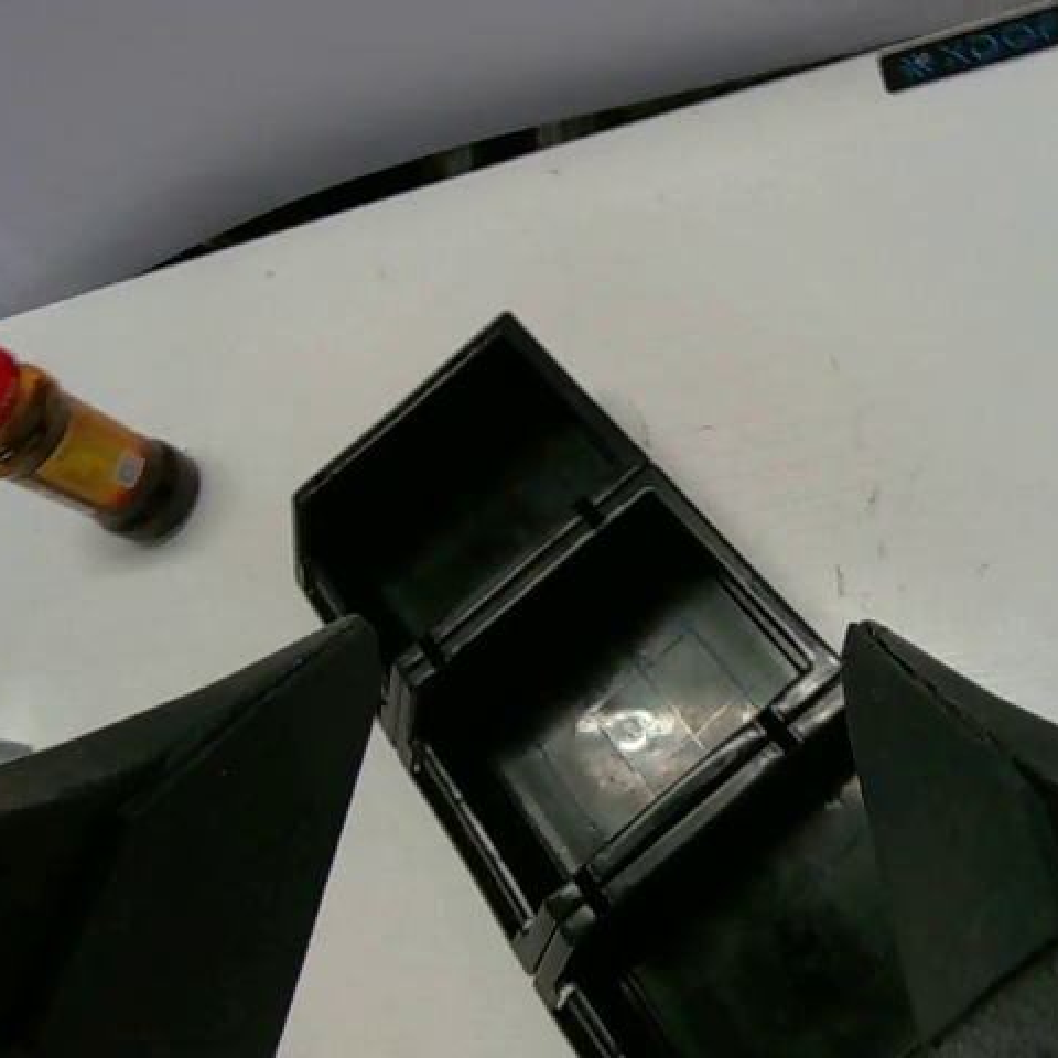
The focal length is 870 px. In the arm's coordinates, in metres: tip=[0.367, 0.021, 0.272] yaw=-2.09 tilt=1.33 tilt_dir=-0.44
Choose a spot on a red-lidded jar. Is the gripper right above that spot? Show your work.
Red-lidded jar: at (12, 428)
Where the gripper would land: (811, 814)
Gap right in the image: about -0.377 m
Gap up in the image: about 0.186 m
Image right, in the arm's axes = (cos(yaw), sin(yaw)) = (cos(-2.09), sin(-2.09)) = (-0.496, -0.868)
Image up, in the arm's axes = (-sin(yaw), cos(yaw)) = (0.868, -0.496)
Move = gap right * image right + gap up * image up = -0.377 * (-0.496, -0.868) + 0.186 * (0.868, -0.496) = (0.348, 0.235) m
Goal = tip + move = (0.367, 0.021) + (0.348, 0.235) = (0.715, 0.256) m
Distance to move = sqrt(0.348^2 + 0.235^2) = 0.420 m
Lined up (within 0.02 m)? 0.420 >= 0.02, so no
